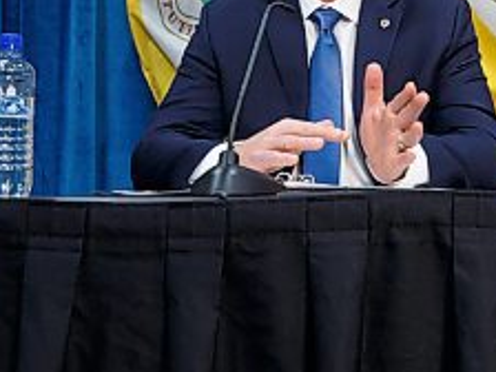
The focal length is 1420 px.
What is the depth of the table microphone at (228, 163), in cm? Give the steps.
Edge pixels: (288, 4), (207, 196)
True span across the view ≈ 24.0 cm
Apparent span = √((288 − 207)² + (196 − 4)²) = 208 px
Depth = focal length × true span / apparent span = 1420 × 24.0 / 208 = 163.8 cm
